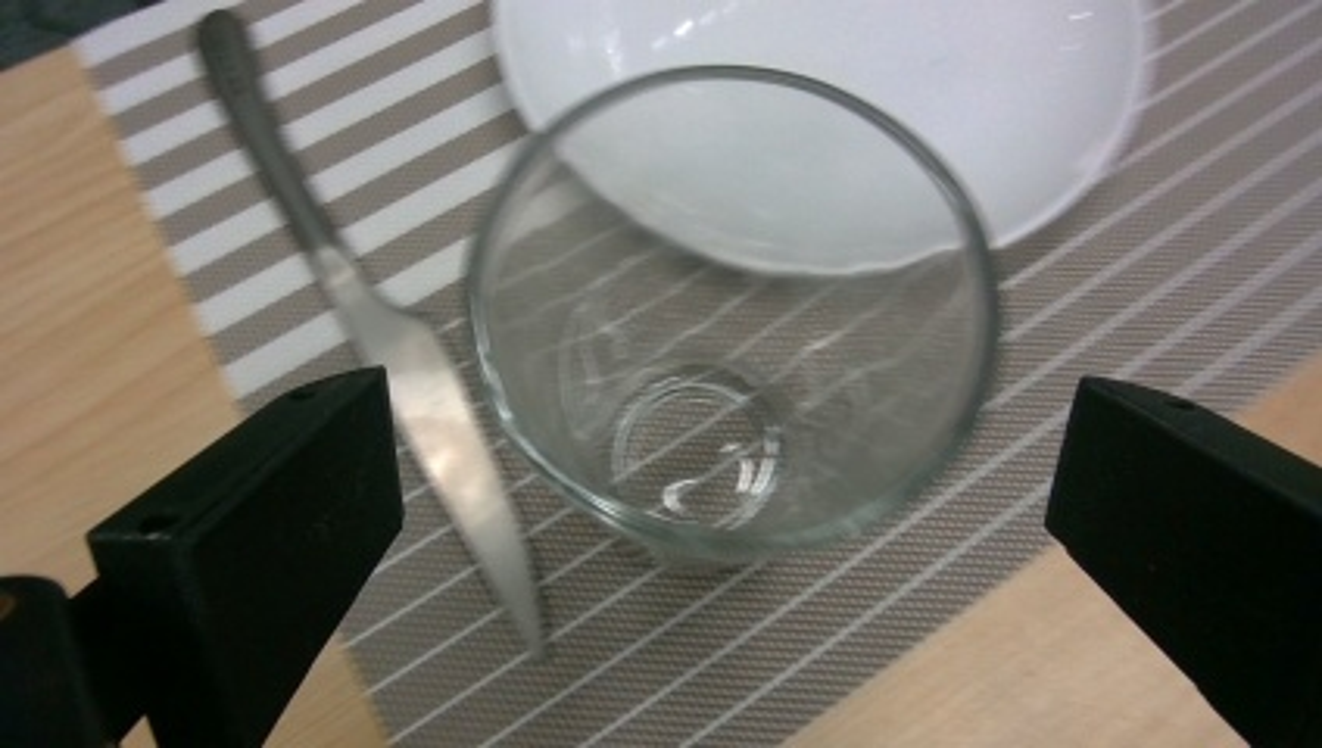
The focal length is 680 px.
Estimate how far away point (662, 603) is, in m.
0.171
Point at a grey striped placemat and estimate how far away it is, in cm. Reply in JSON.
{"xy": [1164, 288], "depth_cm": 19.5}
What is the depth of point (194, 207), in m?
0.207
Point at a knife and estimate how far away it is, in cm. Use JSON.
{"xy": [391, 338], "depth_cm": 19.0}
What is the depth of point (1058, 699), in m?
0.164
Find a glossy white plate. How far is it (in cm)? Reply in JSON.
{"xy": [1008, 76], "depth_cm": 20.9}
